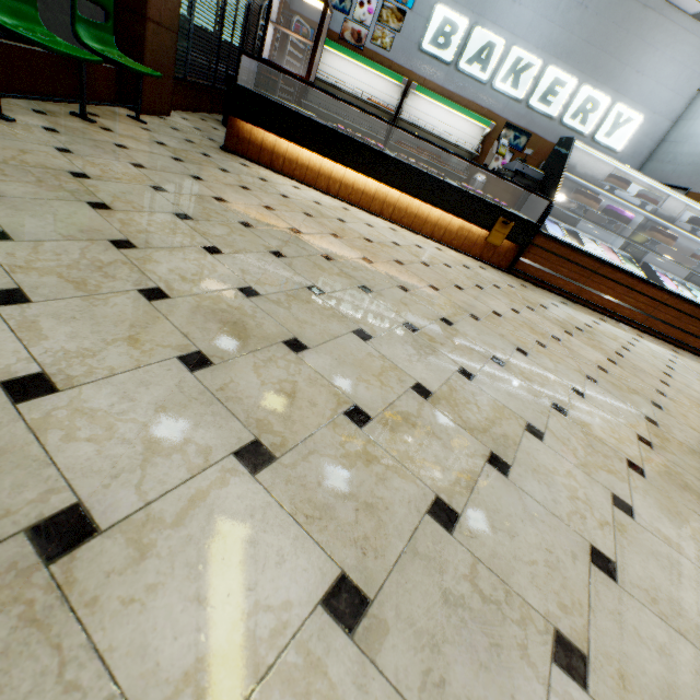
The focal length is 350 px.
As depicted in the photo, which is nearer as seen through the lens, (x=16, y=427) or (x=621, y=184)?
(x=16, y=427)

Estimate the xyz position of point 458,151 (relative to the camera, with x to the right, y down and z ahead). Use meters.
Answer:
(2.66, -4.85, 8.55)

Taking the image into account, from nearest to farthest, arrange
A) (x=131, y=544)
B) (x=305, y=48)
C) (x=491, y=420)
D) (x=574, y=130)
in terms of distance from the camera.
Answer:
(x=131, y=544), (x=491, y=420), (x=305, y=48), (x=574, y=130)

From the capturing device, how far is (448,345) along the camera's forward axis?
2188 mm

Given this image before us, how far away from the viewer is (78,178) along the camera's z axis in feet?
6.80

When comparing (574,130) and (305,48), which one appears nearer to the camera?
(305,48)

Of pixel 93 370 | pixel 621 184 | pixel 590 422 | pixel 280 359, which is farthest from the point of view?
pixel 621 184

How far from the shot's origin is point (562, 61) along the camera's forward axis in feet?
25.0

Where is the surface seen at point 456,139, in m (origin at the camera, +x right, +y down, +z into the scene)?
(2.57, -5.07, 8.42)

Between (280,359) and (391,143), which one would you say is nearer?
(280,359)

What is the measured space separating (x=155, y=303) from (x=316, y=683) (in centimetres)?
133

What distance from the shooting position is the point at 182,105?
5270 mm

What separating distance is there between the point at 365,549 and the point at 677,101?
11.8 m

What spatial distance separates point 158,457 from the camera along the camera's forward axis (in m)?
0.92

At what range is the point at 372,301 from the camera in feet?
7.48

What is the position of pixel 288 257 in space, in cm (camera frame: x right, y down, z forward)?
(-41, -61, 233)

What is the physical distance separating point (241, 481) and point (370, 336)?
1108 mm

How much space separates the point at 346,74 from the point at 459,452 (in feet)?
30.5

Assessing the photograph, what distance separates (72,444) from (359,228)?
3.32 metres

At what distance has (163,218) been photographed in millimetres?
2084

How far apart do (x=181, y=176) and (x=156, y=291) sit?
72.6 inches

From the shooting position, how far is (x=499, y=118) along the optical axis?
8.23 metres

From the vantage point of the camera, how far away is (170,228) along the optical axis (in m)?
2.01
